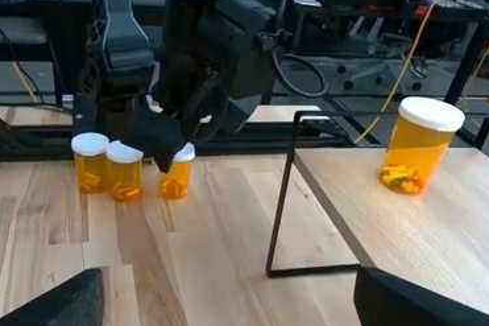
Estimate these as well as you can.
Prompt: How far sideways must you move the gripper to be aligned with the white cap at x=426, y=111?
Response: 16.4cm right

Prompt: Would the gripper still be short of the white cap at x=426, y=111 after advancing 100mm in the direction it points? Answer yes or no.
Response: Yes

